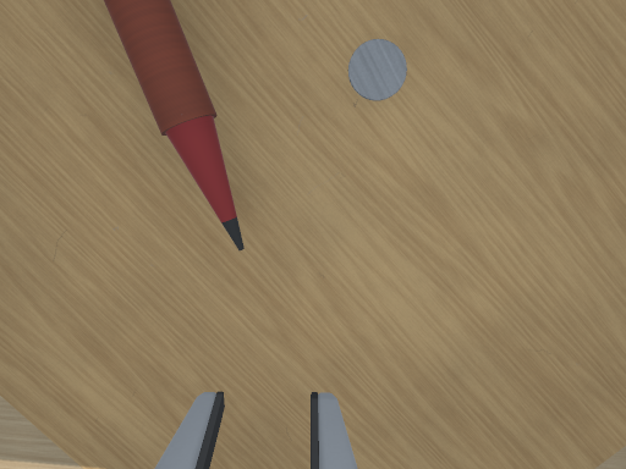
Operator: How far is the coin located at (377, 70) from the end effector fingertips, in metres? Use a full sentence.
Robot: The straight-line distance between the gripper tips and the coin located at (377, 70) is 0.108 m.
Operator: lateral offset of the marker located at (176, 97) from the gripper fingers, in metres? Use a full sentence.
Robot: Centering the tool tip on the marker located at (176, 97) calls for a sideways translation of 0.029 m to the left.
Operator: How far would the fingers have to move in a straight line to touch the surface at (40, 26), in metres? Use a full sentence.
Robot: The surface at (40, 26) is located 0.139 m from the end effector's fingertips.
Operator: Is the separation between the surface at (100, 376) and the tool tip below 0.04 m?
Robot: No
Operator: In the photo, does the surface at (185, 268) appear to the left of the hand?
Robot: Yes
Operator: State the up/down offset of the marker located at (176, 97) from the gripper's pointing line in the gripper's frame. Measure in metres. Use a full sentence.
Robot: Relative to where the jaws point in the wrist view, the marker located at (176, 97) is 0.069 m up.
